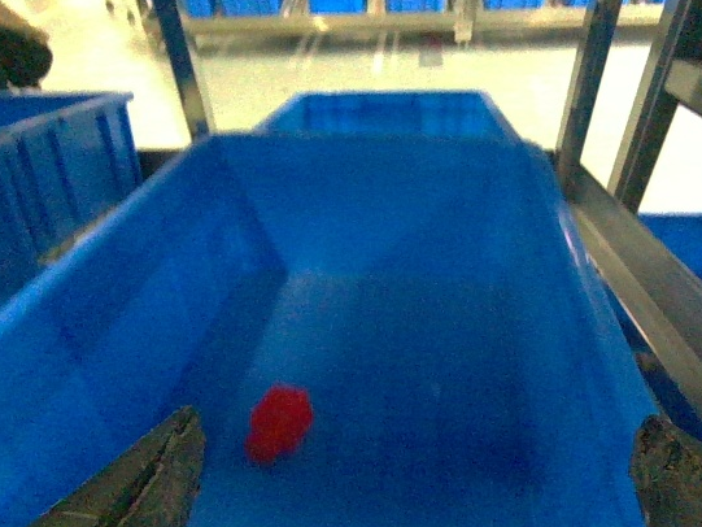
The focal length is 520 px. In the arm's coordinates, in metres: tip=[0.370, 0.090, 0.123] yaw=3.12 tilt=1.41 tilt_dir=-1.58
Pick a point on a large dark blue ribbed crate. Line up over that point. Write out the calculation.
Large dark blue ribbed crate: pixel (469, 491)
Spot straight below the gripper: below the image
Offset right in the image ≈ 0.048 m
Offset up in the image ≈ 0.151 m
Image right, in the arm's axes = (cos(yaw), sin(yaw)) = (cos(3.12), sin(3.12)) = (-1.000, 0.022)
Image up, in the arm's axes = (-sin(yaw), cos(yaw)) = (-0.022, -1.000)
Move = offset right × image right + offset up × image up = 0.048 × (-1.000, 0.022) + 0.151 × (-0.022, -1.000) = (-0.051, -0.150) m
Target = tip + move = (0.370, 0.090) + (-0.051, -0.150) = (0.319, -0.060) m
Length of the move = √((-0.051)² + (-0.150)²) = 0.158 m
Lined up before the move (within 0.02 m)? 0.158 ≥ 0.02, so no
